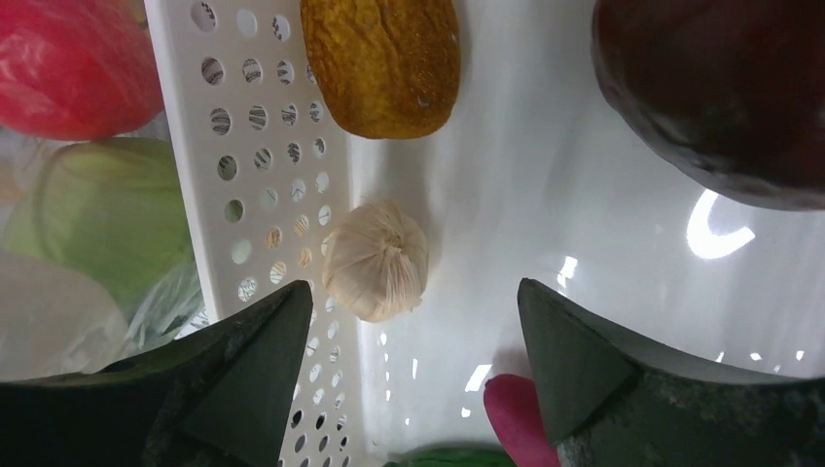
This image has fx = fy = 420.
The garlic bulb @ (x=375, y=260) right of the gripper? True or false? -> false
From where this photo was taken, how far away is the garlic bulb @ (x=375, y=260)? Report lengths in metres. Reply in plain English. -> I'd estimate 0.165 meters.
